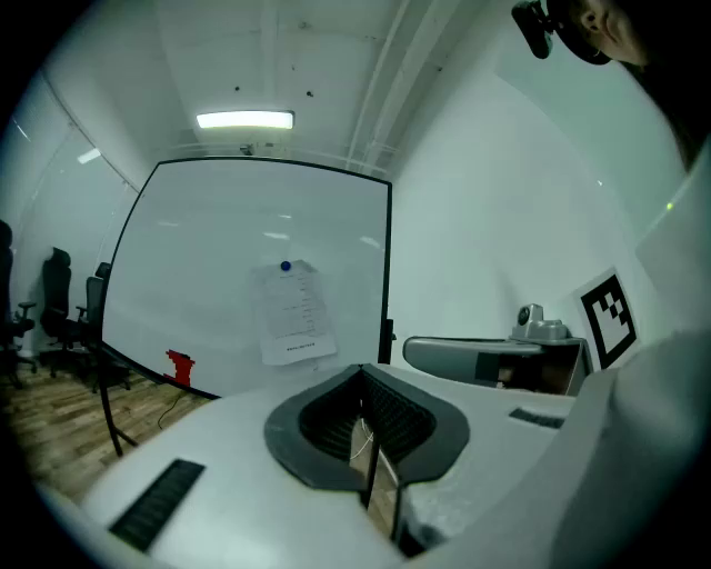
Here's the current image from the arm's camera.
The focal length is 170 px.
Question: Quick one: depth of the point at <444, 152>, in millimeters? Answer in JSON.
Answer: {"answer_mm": 1008}

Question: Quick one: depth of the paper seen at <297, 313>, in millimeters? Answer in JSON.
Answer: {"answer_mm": 471}

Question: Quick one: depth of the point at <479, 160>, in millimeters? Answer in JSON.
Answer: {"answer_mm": 729}

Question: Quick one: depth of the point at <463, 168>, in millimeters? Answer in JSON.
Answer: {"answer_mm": 849}

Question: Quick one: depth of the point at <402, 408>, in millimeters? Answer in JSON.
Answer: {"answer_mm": 66}

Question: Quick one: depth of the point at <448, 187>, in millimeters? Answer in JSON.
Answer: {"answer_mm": 983}

